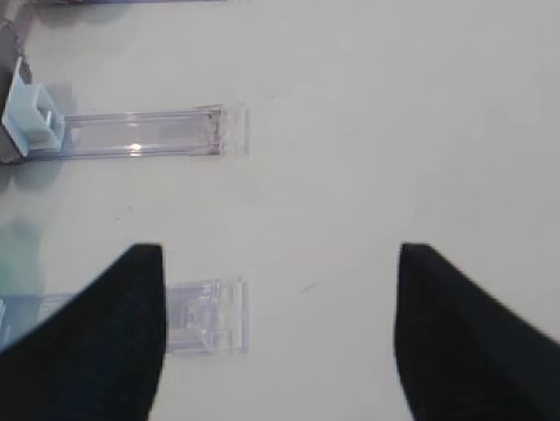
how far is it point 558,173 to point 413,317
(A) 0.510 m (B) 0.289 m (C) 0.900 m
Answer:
(B)
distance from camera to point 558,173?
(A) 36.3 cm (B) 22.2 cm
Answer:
(A)
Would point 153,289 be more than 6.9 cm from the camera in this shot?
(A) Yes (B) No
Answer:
(A)
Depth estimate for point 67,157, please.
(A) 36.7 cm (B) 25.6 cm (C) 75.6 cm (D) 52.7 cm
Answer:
(A)
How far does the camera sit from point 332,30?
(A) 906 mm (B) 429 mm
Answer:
(B)
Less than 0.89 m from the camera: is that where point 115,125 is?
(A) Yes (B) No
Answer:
(A)
